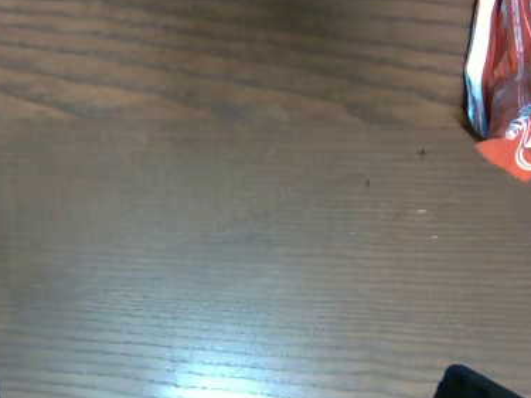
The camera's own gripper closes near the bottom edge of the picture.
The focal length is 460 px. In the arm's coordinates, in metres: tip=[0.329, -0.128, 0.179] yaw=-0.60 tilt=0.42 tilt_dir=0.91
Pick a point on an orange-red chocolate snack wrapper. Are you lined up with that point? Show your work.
Orange-red chocolate snack wrapper: at (514, 61)
Where the gripper would land: (203, 272)
Error right in the image ≈ 0.184 m
Error up in the image ≈ 0.130 m
Image right, in the arm's axes = (cos(yaw), sin(yaw)) = (cos(-0.60), sin(-0.60)) = (0.825, -0.565)
Image up, in the arm's axes = (-sin(yaw), cos(yaw)) = (0.565, 0.825)
Move = error right · image right + error up · image up = 0.184 · (0.825, -0.565) + 0.130 · (0.565, 0.825) = (0.225, 0.003) m
New position = tip + move = (0.329, -0.128) + (0.225, 0.003) = (0.554, -0.125) m
Length of the move = √(0.225² + 0.003²) = 0.225 m
Lined up (within 0.02 m)? 0.225 ≥ 0.02, so no
